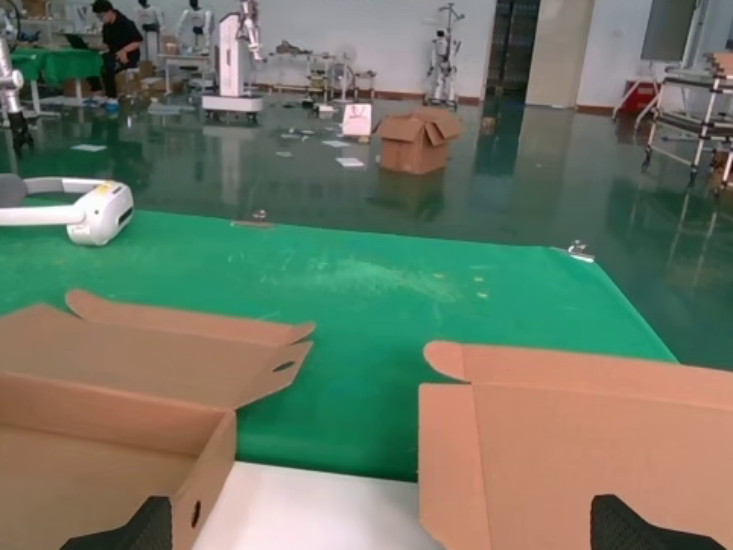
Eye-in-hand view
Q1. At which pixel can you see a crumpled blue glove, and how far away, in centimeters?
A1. This image doesn't seem to have a crumpled blue glove in it.

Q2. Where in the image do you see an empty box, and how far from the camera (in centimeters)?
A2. 60,423, 51 centimeters

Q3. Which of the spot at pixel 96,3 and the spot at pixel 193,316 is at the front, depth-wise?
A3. Pretty sure it's the spot at pixel 193,316.

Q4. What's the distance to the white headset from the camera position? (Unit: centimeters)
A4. That's 84 centimeters.

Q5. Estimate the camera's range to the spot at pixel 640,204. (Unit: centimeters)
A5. About 404 centimeters from the camera.

